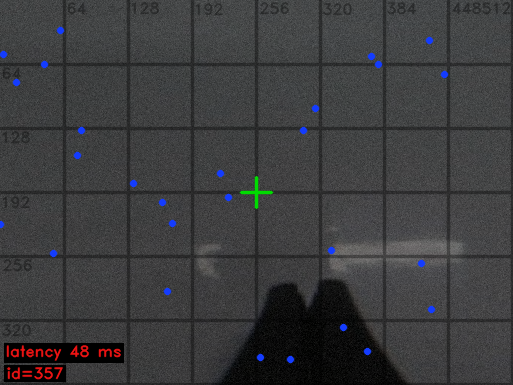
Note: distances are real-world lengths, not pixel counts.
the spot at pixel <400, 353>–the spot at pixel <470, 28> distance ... 7 centimetres
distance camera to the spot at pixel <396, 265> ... 15 centimetres
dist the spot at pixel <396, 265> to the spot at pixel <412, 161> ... 2 centimetres
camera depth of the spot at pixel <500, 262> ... 15 centimetres
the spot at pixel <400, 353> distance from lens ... 15 centimetres
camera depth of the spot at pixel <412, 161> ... 15 centimetres
